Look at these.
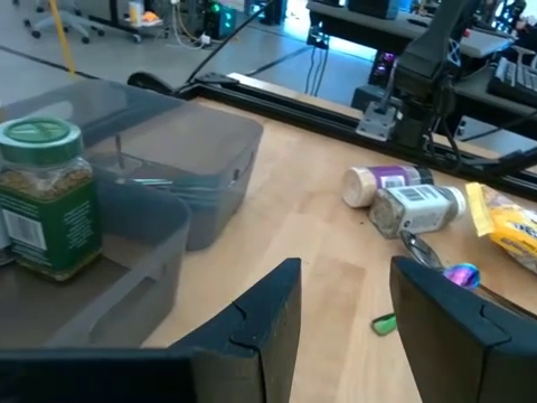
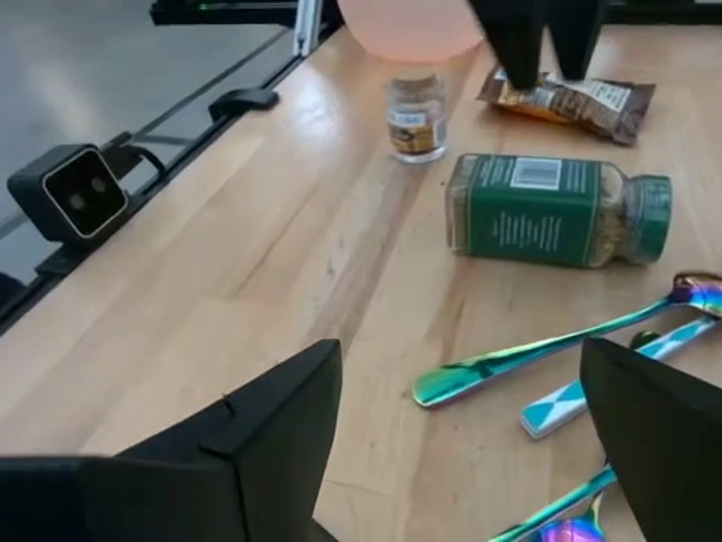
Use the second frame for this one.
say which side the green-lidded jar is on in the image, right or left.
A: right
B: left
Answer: A
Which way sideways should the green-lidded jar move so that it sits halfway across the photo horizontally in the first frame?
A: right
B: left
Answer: A
